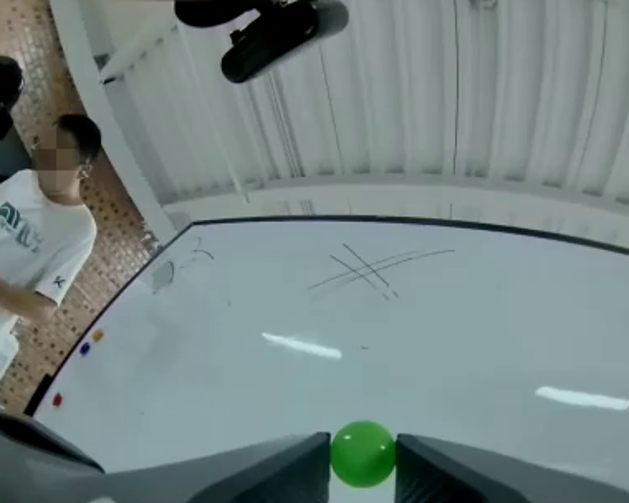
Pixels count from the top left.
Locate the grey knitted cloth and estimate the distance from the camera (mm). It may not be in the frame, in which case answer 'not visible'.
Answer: not visible
Along the viewing direction, how far away is pixel (247,119)?
Answer: 1787 mm
Give a pixel on a white whiteboard, and its distance along the optical axis in mm. It may not be in the frame, in which case answer 'not visible'.
Answer: (497,316), 238 mm
Could you work out the distance between pixel (350,402) and pixel (247,113)?
Answer: 1983 mm
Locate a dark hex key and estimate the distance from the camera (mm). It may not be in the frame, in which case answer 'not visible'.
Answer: not visible
